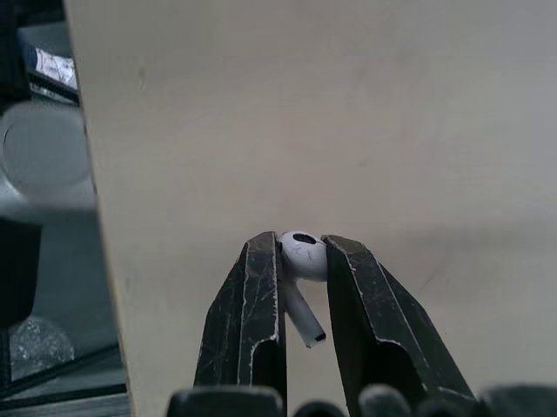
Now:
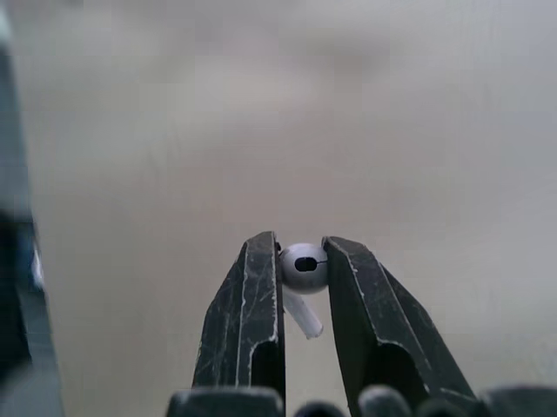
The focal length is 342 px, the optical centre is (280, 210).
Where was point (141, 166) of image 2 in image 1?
out of view
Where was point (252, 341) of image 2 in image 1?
on the gripper
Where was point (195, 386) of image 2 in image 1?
on the gripper
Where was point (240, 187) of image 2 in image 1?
out of view
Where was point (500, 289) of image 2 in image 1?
out of view
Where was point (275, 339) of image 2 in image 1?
on the gripper
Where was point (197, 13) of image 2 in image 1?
out of view
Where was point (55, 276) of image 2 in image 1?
out of view
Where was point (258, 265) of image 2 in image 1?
on the gripper
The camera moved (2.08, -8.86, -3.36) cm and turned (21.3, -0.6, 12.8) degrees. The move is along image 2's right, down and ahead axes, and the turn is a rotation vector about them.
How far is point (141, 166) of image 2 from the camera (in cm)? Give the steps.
Match in image 1: out of view, so can't triangulate
Depth by eye ≈ 19.2 cm
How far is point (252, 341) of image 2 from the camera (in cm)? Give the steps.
Match in image 1: it moves with the camera, so can't triangulate
Depth by eye ≈ 5.8 cm
